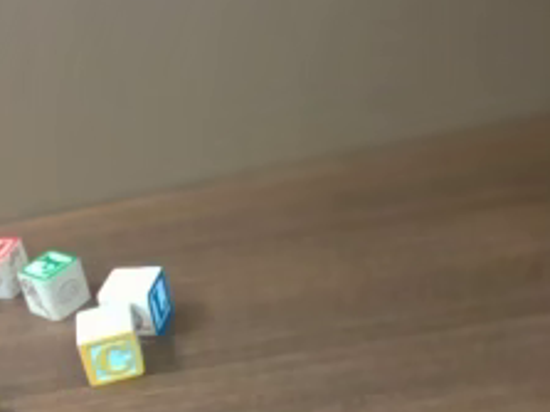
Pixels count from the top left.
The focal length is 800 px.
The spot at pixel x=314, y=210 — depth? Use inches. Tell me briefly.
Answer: About 22.0 inches from the camera.
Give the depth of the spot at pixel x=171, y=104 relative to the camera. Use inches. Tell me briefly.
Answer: 24.0 inches, roughly.
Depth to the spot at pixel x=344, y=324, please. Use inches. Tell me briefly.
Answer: Approximately 17.2 inches.
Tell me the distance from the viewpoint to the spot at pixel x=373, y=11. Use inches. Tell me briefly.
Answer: Looks like 23.6 inches.
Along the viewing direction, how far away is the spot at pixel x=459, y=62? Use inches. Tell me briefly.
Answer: Around 24.7 inches.
